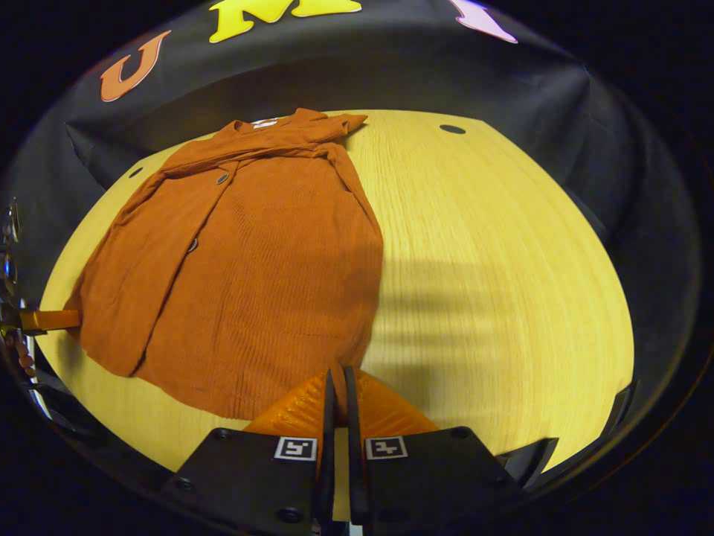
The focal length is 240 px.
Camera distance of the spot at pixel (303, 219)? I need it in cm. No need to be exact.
24

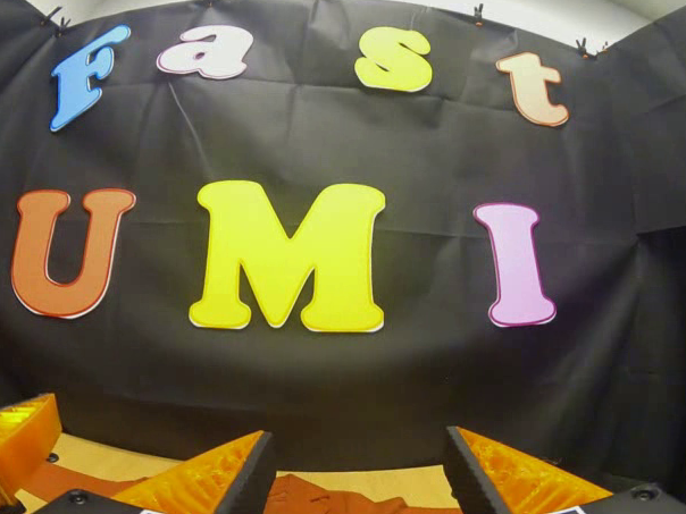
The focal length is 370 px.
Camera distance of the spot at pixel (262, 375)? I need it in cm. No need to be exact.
63

